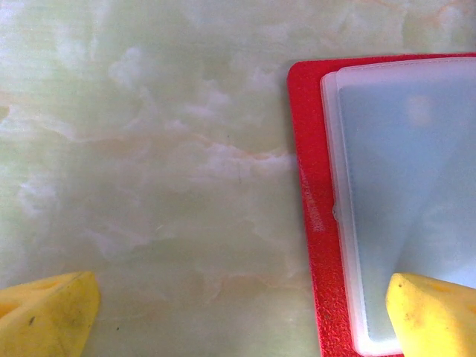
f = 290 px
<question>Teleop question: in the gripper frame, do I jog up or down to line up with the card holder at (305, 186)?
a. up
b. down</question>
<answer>a</answer>
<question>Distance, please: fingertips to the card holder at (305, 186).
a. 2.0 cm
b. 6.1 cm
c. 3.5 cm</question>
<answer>c</answer>
